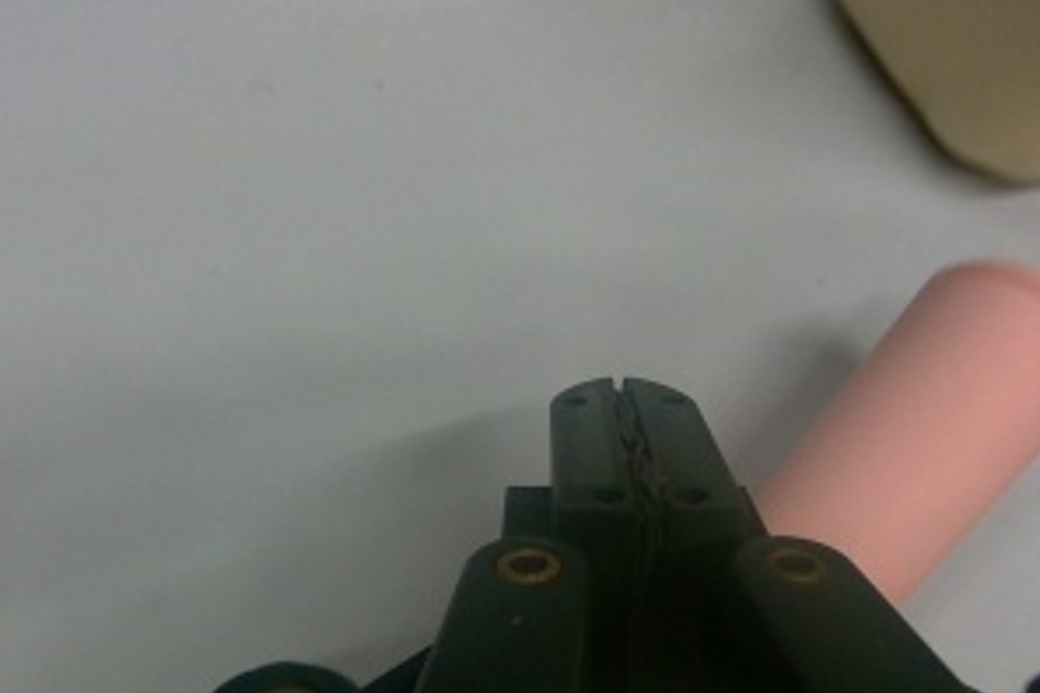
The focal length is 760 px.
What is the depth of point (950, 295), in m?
0.114
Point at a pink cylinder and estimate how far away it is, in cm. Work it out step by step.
Position in the image: (975, 376)
Endpoints: (864, 365), (1008, 482)
Size in pixels = √((1008 − 864)² + (482 − 365)²) = 186 px
Real size ≈ 2.5 cm
Depth = focal length × real size ÷ size in pixels = 760 × 2.5 ÷ 186 = 10.2 cm
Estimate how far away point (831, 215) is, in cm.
15.9
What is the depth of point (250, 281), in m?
0.137
